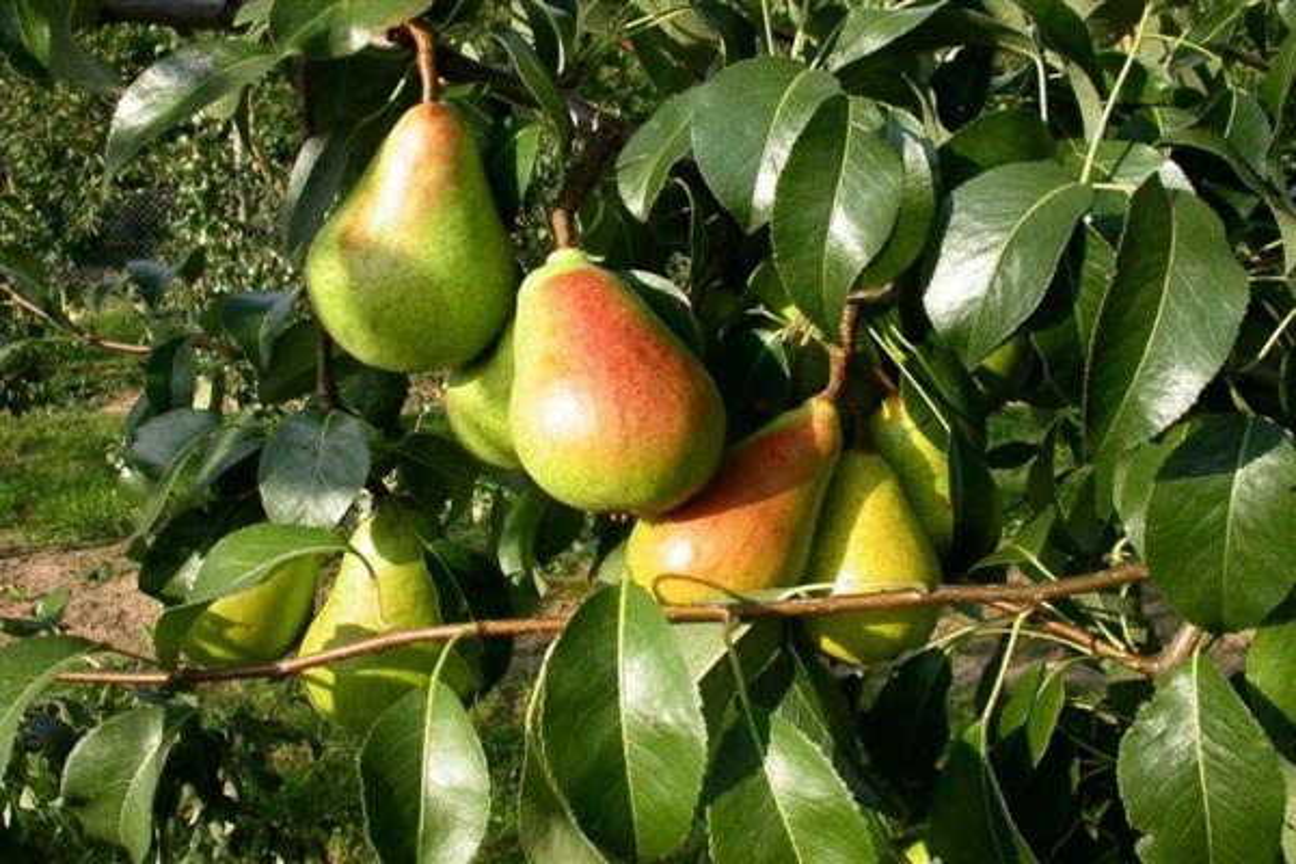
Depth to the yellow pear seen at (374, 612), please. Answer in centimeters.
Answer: 96
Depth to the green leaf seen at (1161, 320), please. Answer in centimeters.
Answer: 76
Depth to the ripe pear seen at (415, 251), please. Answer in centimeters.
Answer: 89
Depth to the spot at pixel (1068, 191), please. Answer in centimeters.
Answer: 79
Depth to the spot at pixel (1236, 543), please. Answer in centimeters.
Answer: 79
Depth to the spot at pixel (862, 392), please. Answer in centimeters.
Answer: 94
